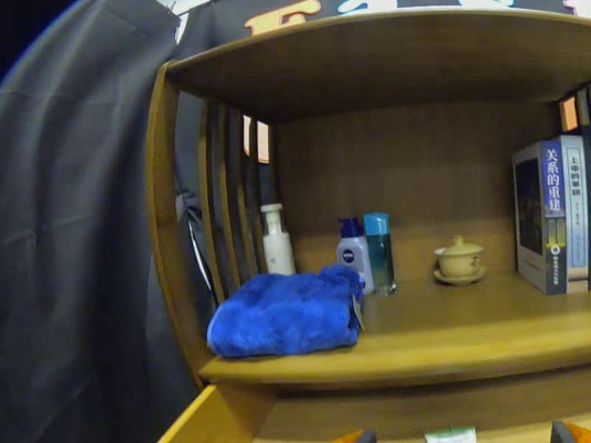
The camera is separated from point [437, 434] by 0.298 meters.
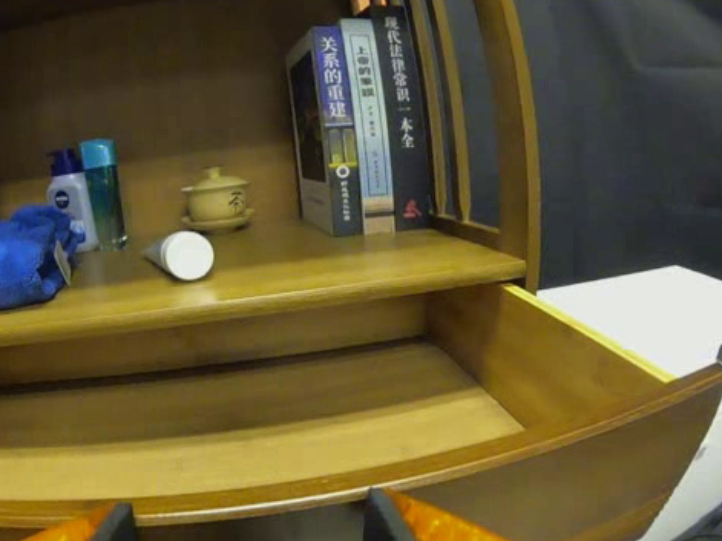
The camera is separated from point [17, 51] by 0.500 meters.
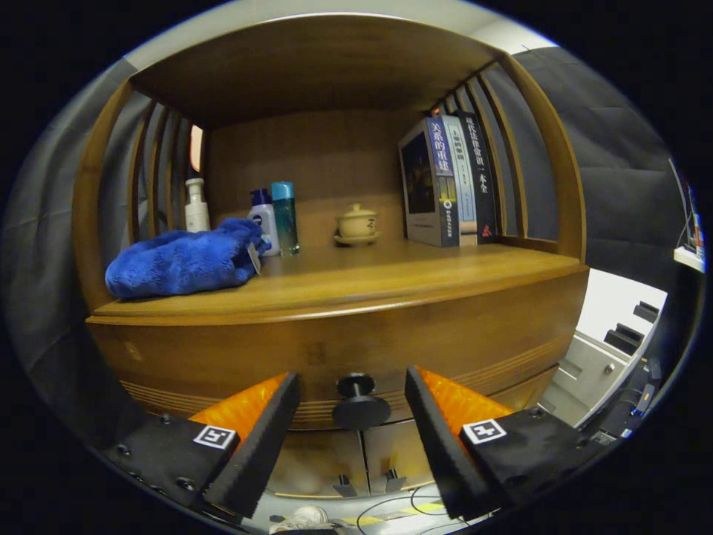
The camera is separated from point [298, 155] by 0.482 meters.
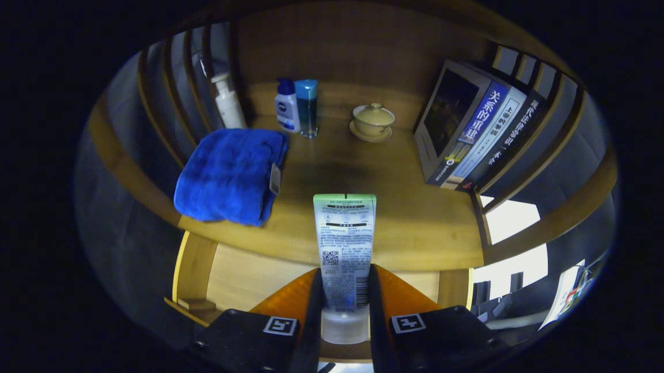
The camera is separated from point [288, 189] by 0.307 meters.
